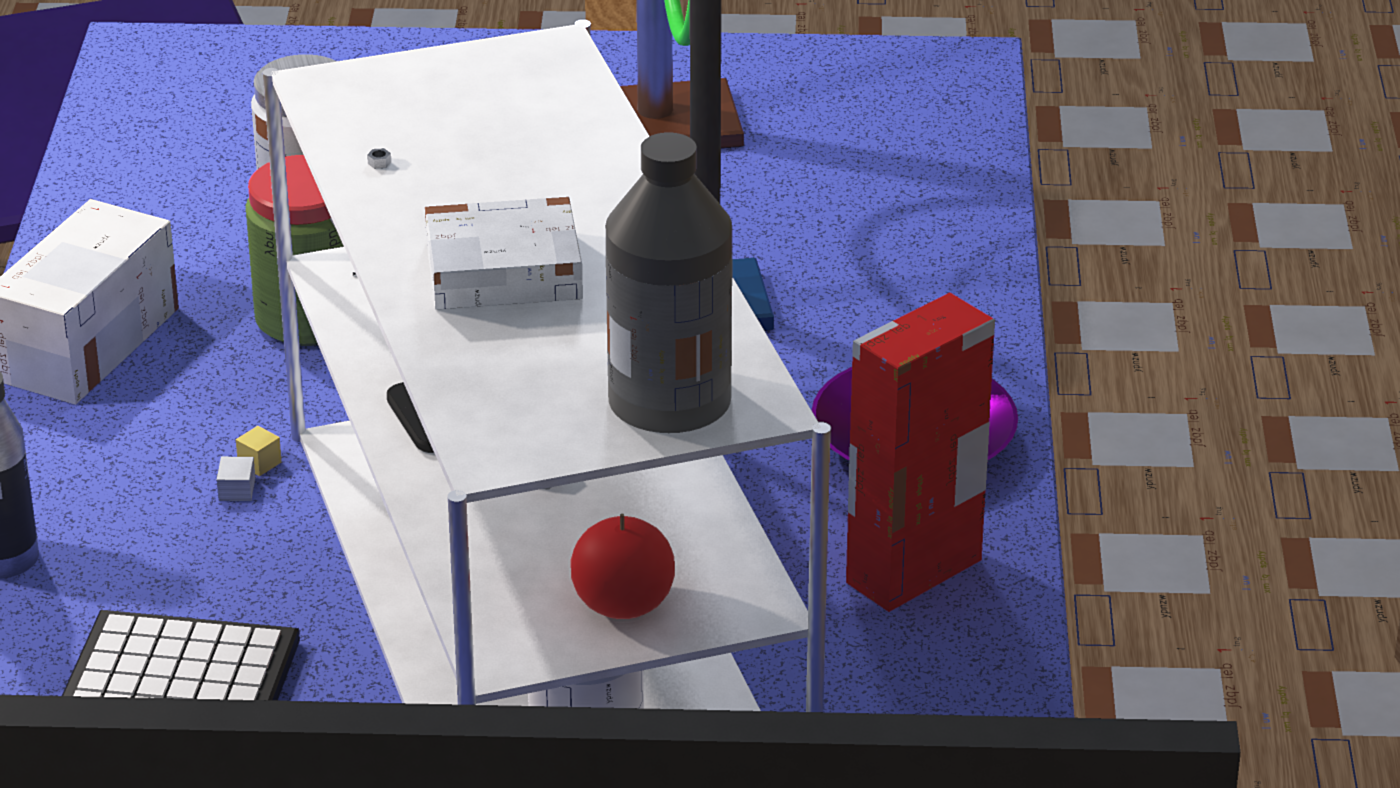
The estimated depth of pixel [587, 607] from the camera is 6.9 ft.
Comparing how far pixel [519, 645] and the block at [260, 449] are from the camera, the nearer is pixel [519, 645].
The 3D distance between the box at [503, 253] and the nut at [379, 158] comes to 0.5 ft.
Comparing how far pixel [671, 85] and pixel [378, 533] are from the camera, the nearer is pixel [378, 533].
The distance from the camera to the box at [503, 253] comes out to 7.0 ft.
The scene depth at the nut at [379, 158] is 7.4 ft.
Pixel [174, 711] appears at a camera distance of 5.0 ft.
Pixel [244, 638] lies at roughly 7.5 ft from the camera.
